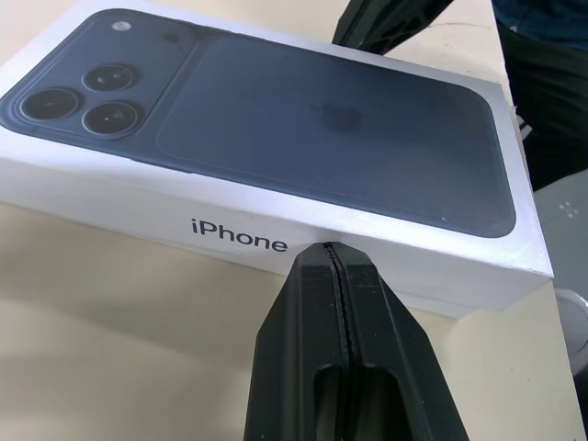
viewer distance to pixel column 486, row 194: 10.6 cm
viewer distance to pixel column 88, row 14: 13.0 cm
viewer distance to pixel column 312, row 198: 9.5 cm
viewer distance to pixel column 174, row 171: 9.4 cm
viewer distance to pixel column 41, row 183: 10.1 cm
